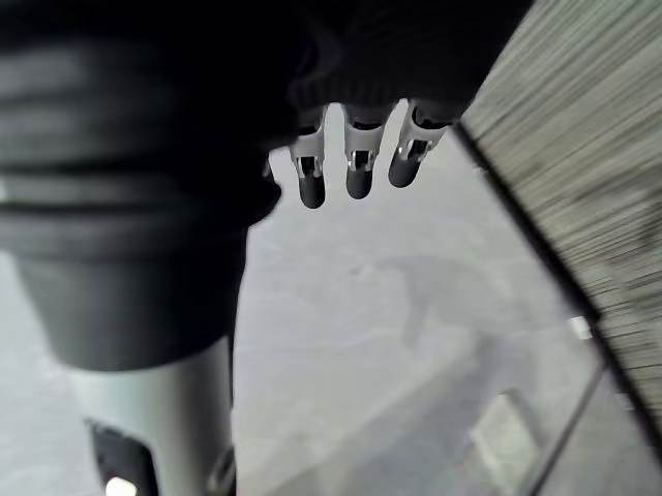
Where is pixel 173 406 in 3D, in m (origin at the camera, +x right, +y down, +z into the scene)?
(-0.031, 0.030, 0.065)

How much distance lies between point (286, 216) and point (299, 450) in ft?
0.885

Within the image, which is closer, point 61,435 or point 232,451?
point 232,451

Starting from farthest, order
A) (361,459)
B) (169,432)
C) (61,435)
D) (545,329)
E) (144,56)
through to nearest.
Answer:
1. (545,329)
2. (361,459)
3. (61,435)
4. (169,432)
5. (144,56)

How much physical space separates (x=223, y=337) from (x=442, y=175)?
1.916 ft

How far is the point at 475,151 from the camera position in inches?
25.74

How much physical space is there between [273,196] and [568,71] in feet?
2.253

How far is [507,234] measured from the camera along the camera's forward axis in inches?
22.58

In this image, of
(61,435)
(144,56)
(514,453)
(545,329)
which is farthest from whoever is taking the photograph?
(545,329)

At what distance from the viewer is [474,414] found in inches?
15.42

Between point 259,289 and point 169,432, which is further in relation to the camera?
point 259,289

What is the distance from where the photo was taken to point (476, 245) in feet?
1.737

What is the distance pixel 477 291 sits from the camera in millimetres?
484

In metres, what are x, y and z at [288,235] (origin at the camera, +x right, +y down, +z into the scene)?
(-0.045, -0.033, 0.404)

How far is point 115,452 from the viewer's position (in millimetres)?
64

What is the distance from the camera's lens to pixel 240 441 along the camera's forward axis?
11.89 inches

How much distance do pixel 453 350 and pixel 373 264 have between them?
0.158m

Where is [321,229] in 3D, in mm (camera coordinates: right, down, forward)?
(-2, -42, 428)

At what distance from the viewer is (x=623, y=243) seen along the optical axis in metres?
0.528

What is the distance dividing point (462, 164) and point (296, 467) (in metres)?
0.580

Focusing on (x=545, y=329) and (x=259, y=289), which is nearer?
(x=259, y=289)

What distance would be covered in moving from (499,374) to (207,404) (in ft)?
1.538

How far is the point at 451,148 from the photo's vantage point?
2.030ft
